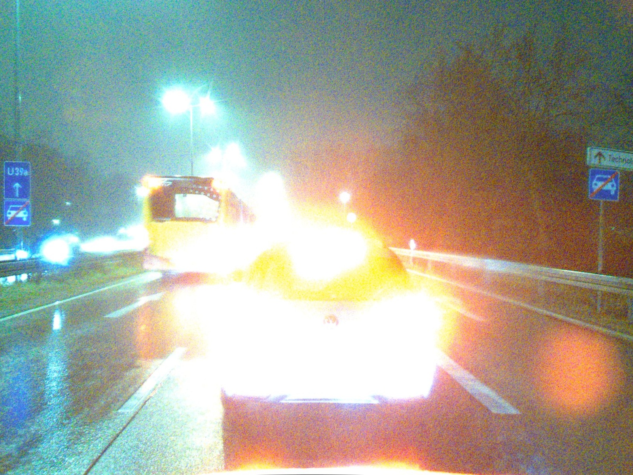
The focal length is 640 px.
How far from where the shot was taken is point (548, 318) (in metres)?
12.1

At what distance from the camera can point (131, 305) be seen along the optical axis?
13.0m

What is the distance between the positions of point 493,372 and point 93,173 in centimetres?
1231

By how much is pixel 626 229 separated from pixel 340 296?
3861cm

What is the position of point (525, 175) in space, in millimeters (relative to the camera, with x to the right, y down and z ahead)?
(8267, -2313, 25356)

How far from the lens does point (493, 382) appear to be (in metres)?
6.83

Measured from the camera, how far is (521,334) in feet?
33.2

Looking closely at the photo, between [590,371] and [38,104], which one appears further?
[38,104]

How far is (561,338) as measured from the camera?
976 centimetres

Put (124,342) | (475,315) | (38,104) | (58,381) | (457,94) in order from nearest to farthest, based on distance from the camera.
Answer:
1. (58,381)
2. (124,342)
3. (475,315)
4. (38,104)
5. (457,94)

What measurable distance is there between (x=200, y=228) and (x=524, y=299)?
9.10 metres

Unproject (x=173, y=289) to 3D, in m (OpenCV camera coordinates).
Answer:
(-4.14, 1.45, 18.51)

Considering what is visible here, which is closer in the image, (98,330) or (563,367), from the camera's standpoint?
(563,367)

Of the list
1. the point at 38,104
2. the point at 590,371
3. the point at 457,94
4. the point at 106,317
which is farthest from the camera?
the point at 457,94

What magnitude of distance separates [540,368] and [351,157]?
4238 millimetres

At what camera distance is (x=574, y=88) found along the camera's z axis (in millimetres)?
24214

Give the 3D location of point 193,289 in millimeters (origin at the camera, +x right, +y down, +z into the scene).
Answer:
(-3298, 1344, 17099)

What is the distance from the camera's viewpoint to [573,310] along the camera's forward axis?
1291cm

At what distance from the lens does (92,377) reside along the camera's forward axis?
264 inches

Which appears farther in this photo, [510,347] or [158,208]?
[158,208]

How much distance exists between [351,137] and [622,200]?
10.2 metres

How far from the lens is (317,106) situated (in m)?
4.69

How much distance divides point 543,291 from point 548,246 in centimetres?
1291
